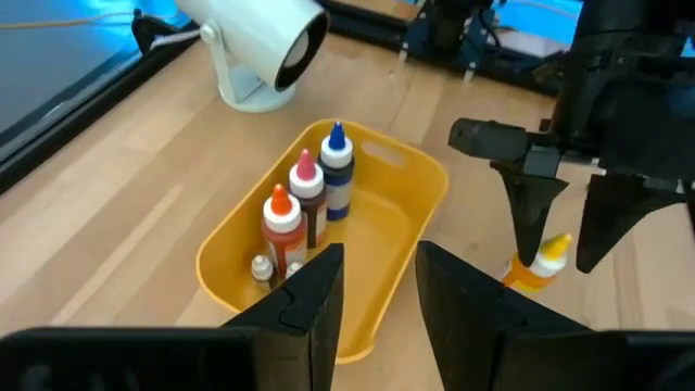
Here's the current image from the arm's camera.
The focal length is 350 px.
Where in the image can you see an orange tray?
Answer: x=404, y=198
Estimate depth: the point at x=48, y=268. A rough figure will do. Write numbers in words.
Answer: twelve inches
